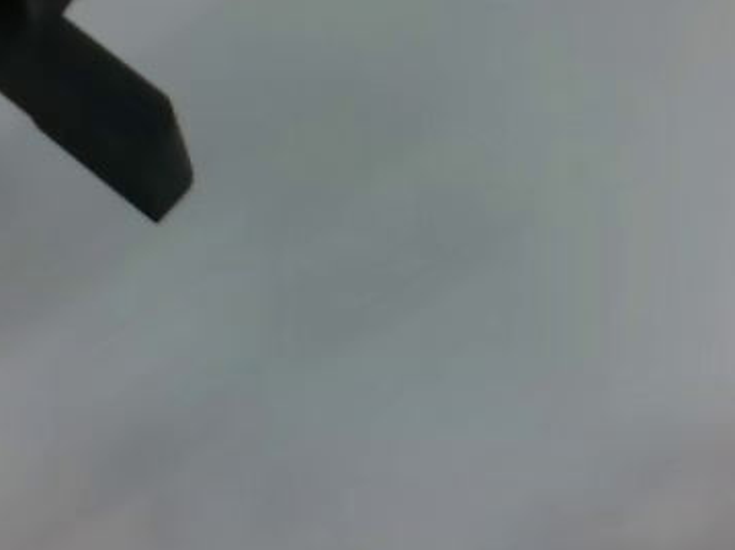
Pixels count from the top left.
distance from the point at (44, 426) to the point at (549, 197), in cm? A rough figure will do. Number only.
10

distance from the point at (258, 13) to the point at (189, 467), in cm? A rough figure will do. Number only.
9

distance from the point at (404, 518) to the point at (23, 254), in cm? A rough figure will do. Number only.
9

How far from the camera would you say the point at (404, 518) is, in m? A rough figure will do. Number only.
0.22

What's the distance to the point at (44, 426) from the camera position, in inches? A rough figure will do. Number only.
9

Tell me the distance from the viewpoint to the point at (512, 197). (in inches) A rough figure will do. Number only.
9

